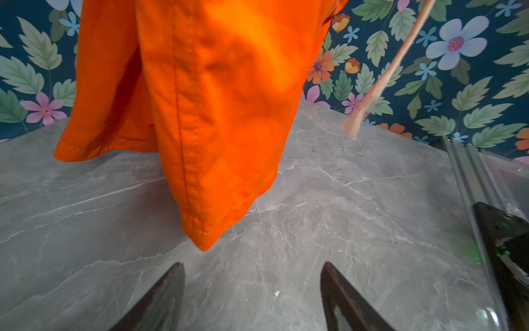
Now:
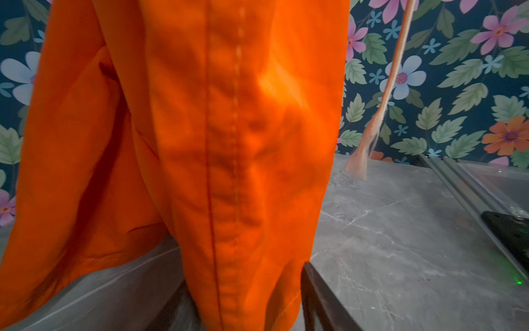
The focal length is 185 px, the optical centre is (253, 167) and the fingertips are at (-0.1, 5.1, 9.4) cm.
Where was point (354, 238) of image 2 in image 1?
[343, 197]
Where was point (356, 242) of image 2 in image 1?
[344, 201]
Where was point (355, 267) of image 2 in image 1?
[336, 219]
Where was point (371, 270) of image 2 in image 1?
[349, 225]
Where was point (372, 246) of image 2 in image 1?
[357, 207]
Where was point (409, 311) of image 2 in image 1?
[368, 259]
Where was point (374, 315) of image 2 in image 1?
[338, 255]
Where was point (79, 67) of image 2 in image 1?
out of view
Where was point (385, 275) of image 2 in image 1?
[359, 231]
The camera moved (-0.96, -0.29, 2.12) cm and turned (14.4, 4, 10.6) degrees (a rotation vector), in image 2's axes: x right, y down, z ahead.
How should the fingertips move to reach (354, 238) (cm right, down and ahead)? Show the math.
In image 1: (343, 197)
Lens distortion: small
With the camera's turn undone = (343, 197) rotated by (-14.4, -4, -10.6) degrees = (341, 229)
Shift in x = 341 − 354 = -13 px
Pixels from centre = 341 − 253 = 88 px
Depth = (focal length × move right − pixels from centre × move ahead) / shift = (185 × (-0.96) − 88 × 2.12) / (-13) = (-177.6 − 186.56) / (-13) = -364.16 / (-13) = 28.0 cm
Right of the camera ≈ 15.3 cm
Down from the camera ≈ 10.1 cm
From the fingertips = (right, down, depth) − fingertips = (15.3, 10.1, 28.0) − (-0.1, 5.1, 9.4) = (15.4, 5.0, 18.6) cm
Would closing now pinch that exact spot? no
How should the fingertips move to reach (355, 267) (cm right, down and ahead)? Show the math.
In image 1: (336, 219)
Lens distortion: small, but non-square pixels can throw off triangulation
Estimated depth ≈ 23.9 cm
Right of the camera ≈ 13.2 cm
Down from the camera ≈ 12.1 cm
From the fingertips = (right, down, depth) − fingertips = (13.2, 12.1, 23.9) − (-0.1, 5.1, 9.4) = (13.3, 7.0, 14.5) cm
Would closing now pinch that exact spot? no
